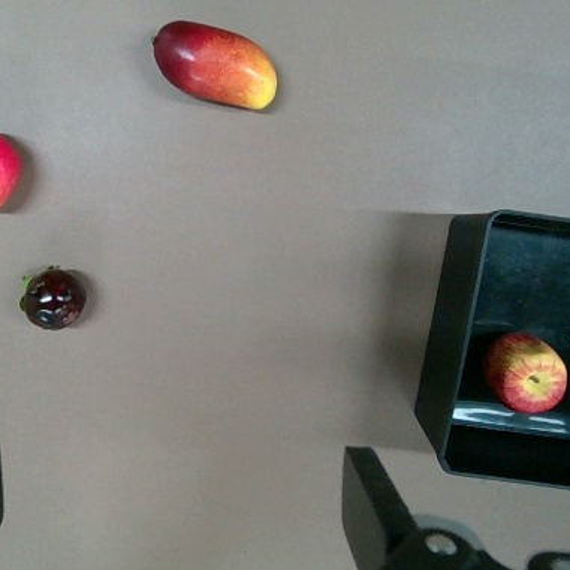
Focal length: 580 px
Q: By how much should the gripper move forward to bring its tips level with the red-and-yellow mango-shaped fruit at (211, 63)? Use a full sentence.
A: Projected onto the approach axis, the distance from the fingertips to the red-and-yellow mango-shaped fruit at (211, 63) comes to 0.374 m.
Q: How far is it, along the gripper's heading, from the fingertips to the dark round fruit at (56, 296)? Use a full sentence.
A: The forward distance from the fingertips along the gripper's pointing direction to the dark round fruit at (56, 296) is 0.397 m.
Q: The red-and-yellow mango-shaped fruit at (211, 63) — how much sideways and how much up or down to line up? Use a full sentence.
A: Aligning the claw with the red-and-yellow mango-shaped fruit at (211, 63) in the gripper's own frame takes 0.013 m to the right and 0.204 m up.
Q: Camera view: the dark round fruit at (56, 296) left or right of the gripper? Use a full sentence.
A: To line up with the dark round fruit at (56, 296), the gripper must shift left.
